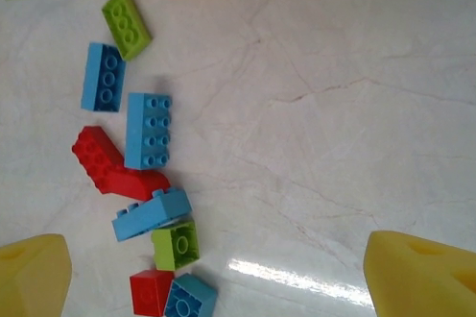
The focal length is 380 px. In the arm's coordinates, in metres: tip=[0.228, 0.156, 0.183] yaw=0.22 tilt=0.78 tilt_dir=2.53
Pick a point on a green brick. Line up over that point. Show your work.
Green brick: pixel (130, 32)
Going straight down, the gripper lands at: (368, 184)
Gap right in the image ≈ -0.198 m
Gap up in the image ≈ 0.129 m
Image right, in the arm's axes = (cos(yaw), sin(yaw)) = (cos(0.22), sin(0.22)) = (0.976, 0.218)
Image up, in the arm's axes = (-sin(yaw), cos(yaw)) = (-0.218, 0.976)
Move = gap right × image right + gap up × image up = -0.198 × (0.976, 0.218) + 0.129 × (-0.218, 0.976) = (-0.221, 0.083) m
New position = tip + move = (0.228, 0.156) + (-0.221, 0.083) = (0.007, 0.239) m
Length of the move = √((-0.221)² + 0.083²) = 0.236 m
Lined up to begin with (within 0.02 m)? 0.236 ≥ 0.02, so no
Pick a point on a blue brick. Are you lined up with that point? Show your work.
Blue brick: pixel (149, 120)
Going straight down, the gripper lands at: (368, 184)
Gap right in the image ≈ -0.161 m
Gap up in the image ≈ 0.046 m
Image right, in the arm's axes = (cos(yaw), sin(yaw)) = (cos(0.22), sin(0.22)) = (0.976, 0.218)
Image up, in the arm's axes = (-sin(yaw), cos(yaw)) = (-0.218, 0.976)
Move = gap right × image right + gap up × image up = -0.161 × (0.976, 0.218) + 0.046 × (-0.218, 0.976) = (-0.167, 0.010) m
New position = tip + move = (0.228, 0.156) + (-0.167, 0.010) = (0.061, 0.166) m
Length of the move = √((-0.167)² + 0.010²) = 0.167 m
Lined up (within 0.02 m)? 0.167 ≥ 0.02, so no
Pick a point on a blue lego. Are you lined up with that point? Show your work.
Blue lego: pixel (104, 77)
Going straight down, the gripper lands at: (368, 184)
Gap right in the image ≈ -0.224 m
Gap up in the image ≈ 0.089 m
Image right, in the arm's axes = (cos(yaw), sin(yaw)) = (cos(0.22), sin(0.22)) = (0.976, 0.218)
Image up, in the arm's axes = (-sin(yaw), cos(yaw)) = (-0.218, 0.976)
Move = gap right × image right + gap up × image up = -0.224 × (0.976, 0.218) + 0.089 × (-0.218, 0.976) = (-0.238, 0.038) m
New position = tip + move = (0.228, 0.156) + (-0.238, 0.038) = (-0.010, 0.194) m
Length of the move = √((-0.238)² + 0.038²) = 0.241 m
Lined up (within 0.02 m)? 0.241 ≥ 0.02, so no
